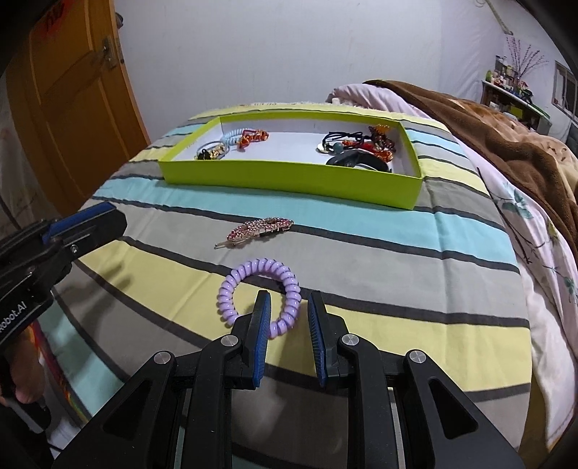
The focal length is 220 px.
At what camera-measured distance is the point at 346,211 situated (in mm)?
180

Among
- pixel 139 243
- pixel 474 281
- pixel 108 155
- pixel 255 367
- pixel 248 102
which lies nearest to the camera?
pixel 255 367

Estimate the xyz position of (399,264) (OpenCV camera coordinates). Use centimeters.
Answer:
(7.8, 1.6, 14.2)

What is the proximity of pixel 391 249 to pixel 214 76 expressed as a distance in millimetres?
1335

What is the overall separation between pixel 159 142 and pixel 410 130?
1.548ft

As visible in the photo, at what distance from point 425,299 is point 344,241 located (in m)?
0.072

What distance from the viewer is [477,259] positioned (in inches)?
5.15

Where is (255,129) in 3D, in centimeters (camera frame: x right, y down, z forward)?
(-5.0, -17.5, 31.1)

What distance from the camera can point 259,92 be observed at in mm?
1089

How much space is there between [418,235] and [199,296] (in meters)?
0.171

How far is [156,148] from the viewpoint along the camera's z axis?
1.144ft

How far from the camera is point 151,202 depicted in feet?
0.738

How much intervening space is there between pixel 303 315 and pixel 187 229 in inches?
5.07

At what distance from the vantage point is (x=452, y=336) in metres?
0.101

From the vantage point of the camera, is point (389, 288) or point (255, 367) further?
point (389, 288)

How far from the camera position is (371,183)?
0.553ft

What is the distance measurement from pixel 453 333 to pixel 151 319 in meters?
0.202

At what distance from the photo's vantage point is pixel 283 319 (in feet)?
0.399

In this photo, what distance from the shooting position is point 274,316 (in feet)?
0.419

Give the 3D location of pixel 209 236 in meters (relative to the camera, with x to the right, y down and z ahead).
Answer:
(-0.065, -0.005, 0.178)

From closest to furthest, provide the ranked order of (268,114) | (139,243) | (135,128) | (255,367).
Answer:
(255,367) → (139,243) → (268,114) → (135,128)

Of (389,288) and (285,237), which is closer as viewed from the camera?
(389,288)

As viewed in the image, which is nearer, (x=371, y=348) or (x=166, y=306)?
(x=371, y=348)
